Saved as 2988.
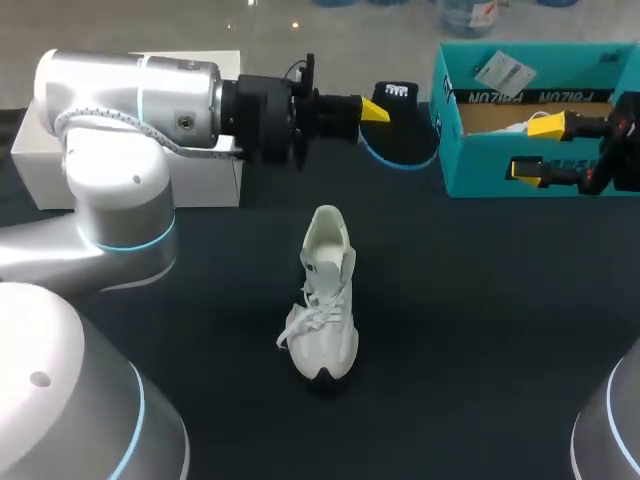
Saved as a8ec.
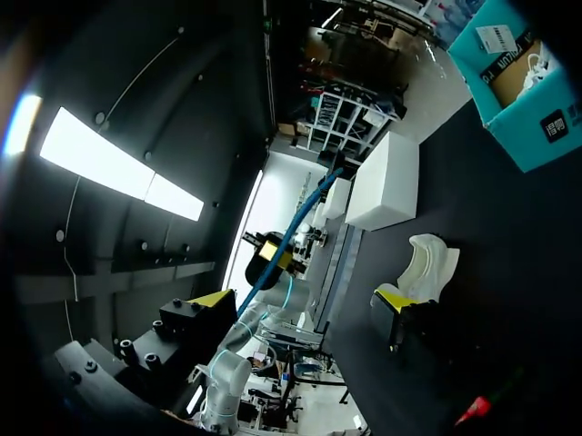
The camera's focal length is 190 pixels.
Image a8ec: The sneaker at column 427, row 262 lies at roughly 0.33 metres from the camera.
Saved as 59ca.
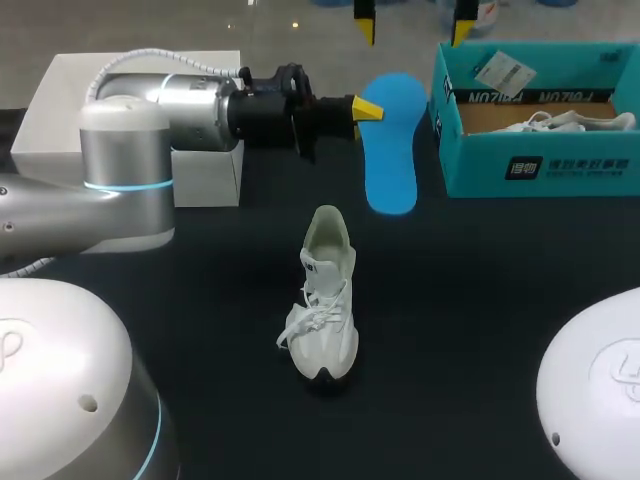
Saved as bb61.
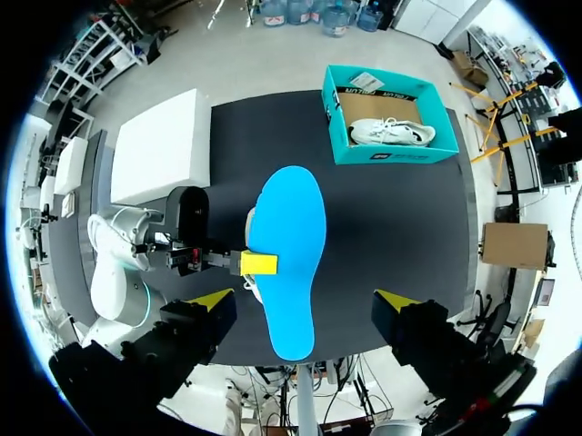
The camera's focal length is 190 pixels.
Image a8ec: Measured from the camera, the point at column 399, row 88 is 2.62 metres away.
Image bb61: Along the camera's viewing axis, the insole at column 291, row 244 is 0.21 metres out.
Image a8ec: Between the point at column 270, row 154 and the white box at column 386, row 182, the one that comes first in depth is the white box at column 386, row 182.
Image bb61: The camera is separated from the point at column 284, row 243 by 0.21 metres.
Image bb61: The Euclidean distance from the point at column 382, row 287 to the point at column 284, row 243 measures 0.51 metres.
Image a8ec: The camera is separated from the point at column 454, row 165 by 0.39 metres.
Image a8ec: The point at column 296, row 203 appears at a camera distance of 4.96 metres.
